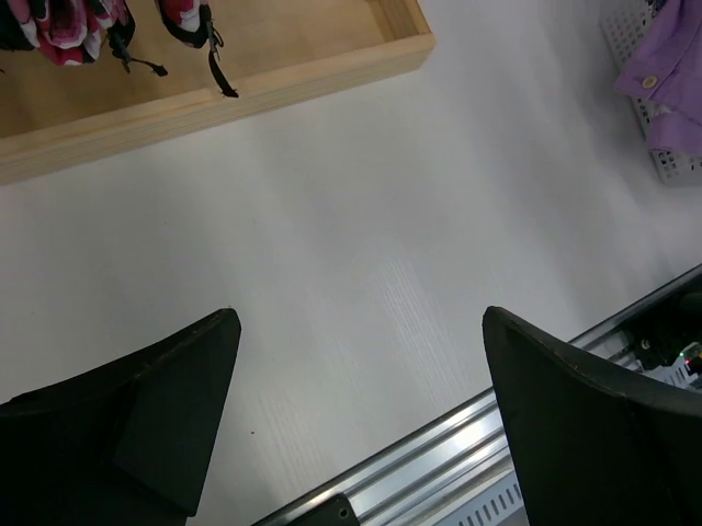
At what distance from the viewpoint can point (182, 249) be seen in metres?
0.424

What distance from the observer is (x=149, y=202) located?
0.423 m

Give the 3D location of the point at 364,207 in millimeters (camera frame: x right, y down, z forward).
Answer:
(9, -63, 483)

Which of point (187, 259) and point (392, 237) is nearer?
point (187, 259)

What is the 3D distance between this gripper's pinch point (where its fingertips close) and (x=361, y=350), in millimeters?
317

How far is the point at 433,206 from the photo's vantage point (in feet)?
1.663

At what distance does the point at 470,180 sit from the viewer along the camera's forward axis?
52.6 centimetres

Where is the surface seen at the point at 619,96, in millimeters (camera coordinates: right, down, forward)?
(382, -243, 617)

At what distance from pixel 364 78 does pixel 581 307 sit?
39.1 centimetres

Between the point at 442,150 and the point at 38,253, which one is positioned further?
the point at 442,150

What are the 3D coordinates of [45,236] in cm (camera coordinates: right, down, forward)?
(-28.9, -2.6, 39.3)

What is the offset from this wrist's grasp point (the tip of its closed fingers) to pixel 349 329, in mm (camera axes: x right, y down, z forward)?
(-9, 51, 308)

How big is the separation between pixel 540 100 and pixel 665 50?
140mm

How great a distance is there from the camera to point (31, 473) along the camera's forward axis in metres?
0.059

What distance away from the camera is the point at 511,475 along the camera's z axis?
0.481 metres

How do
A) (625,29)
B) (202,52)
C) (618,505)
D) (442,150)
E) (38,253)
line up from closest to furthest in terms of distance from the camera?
1. (618,505)
2. (38,253)
3. (202,52)
4. (442,150)
5. (625,29)

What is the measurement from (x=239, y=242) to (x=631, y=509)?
411 millimetres

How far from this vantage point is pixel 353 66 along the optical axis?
460mm

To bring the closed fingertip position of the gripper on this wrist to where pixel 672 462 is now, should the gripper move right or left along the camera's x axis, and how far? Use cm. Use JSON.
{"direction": "right", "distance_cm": 4.3}

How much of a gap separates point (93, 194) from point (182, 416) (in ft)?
1.264

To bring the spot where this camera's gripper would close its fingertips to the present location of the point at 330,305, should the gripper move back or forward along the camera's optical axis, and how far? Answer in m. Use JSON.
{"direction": "forward", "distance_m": 0.306}

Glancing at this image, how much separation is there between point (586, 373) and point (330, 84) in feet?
1.476

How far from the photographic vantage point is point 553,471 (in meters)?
0.096

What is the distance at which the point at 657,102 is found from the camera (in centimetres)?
48.8

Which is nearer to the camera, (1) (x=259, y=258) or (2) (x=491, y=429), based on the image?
(1) (x=259, y=258)

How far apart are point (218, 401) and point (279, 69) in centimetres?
39.1

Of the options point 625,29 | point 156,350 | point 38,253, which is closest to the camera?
point 156,350
